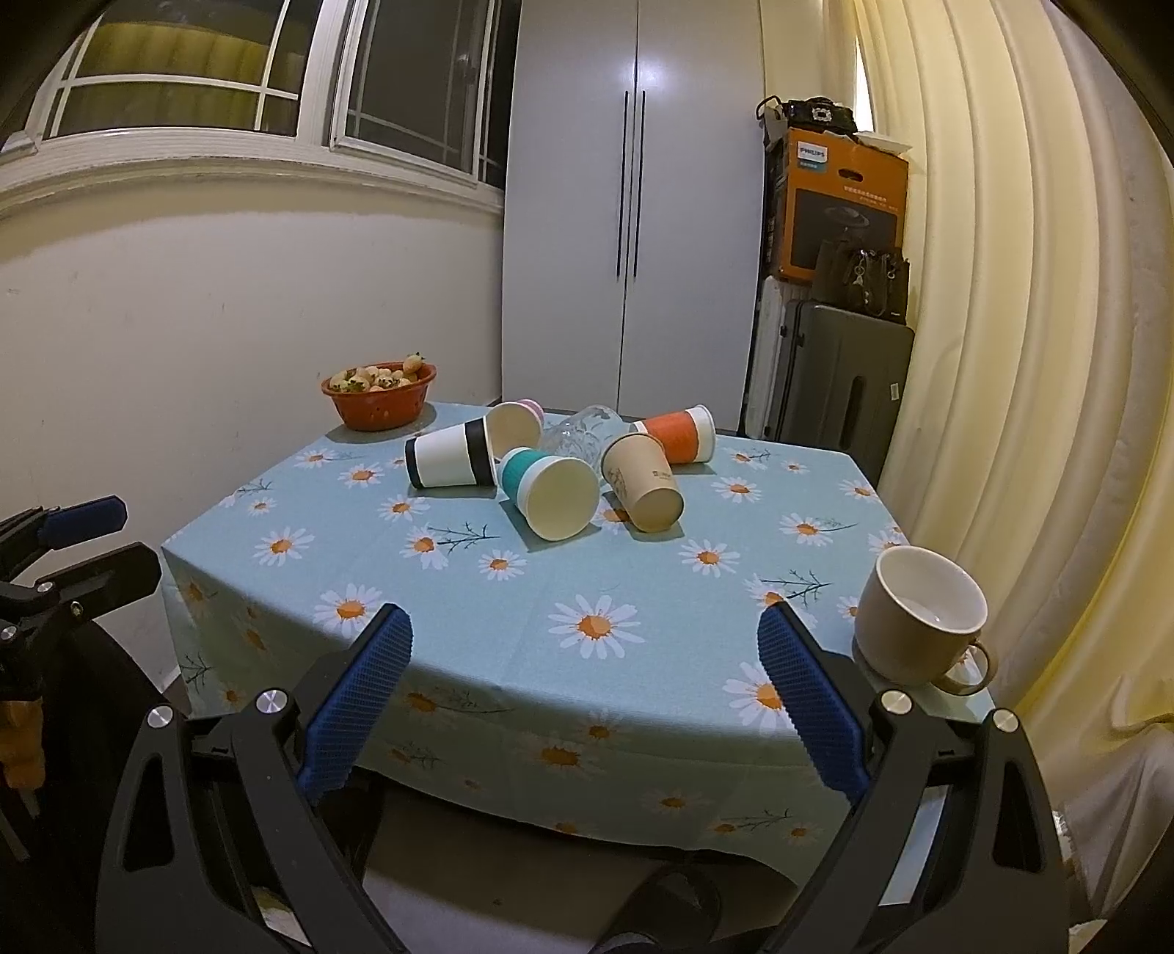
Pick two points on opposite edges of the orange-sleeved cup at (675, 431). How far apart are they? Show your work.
True span ≈ 6.2 cm
Opposite edges: (671, 413), (684, 463)
Span in pixels = √((684 − 671)² + (463 − 413)²) = 52 px
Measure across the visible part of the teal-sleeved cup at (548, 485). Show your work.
True span ≈ 7.0 cm
Opposite edges: (538, 535), (554, 456)
Span in pixels = √((554 − 538)² + (535 − 456)²) = 81 px
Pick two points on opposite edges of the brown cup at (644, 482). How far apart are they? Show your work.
True span ≈ 5.5 cm
Opposite edges: (619, 498), (669, 467)
Span in pixels = √((669 − 619)² + (498 − 467)²) = 59 px
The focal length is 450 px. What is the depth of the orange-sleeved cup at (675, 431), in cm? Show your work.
Depth = focal length × true span ÷ span in pixels = 450 × 6.2 ÷ 52 = 53.7 cm
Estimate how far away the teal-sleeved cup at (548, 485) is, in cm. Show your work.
Depth = focal length × true span ÷ span in pixels = 450 × 7.0 ÷ 81 = 38.9 cm
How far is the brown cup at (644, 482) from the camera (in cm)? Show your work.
Depth = focal length × true span ÷ span in pixels = 450 × 5.5 ÷ 59 = 41.9 cm
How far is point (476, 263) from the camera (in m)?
1.50
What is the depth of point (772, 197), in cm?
128.7
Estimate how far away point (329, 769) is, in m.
0.06
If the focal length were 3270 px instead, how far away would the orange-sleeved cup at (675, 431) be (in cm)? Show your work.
Depth = focal length × true span ÷ span in pixels = 3270 × 6.2 ÷ 52 = 389.9 cm
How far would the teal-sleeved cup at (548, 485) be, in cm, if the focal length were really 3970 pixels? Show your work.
Depth = focal length × true span ÷ span in pixels = 3970 × 7.0 ÷ 81 = 343.1 cm
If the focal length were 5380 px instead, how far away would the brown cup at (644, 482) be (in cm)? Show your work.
Depth = focal length × true span ÷ span in pixels = 5380 × 5.5 ÷ 59 = 501.5 cm
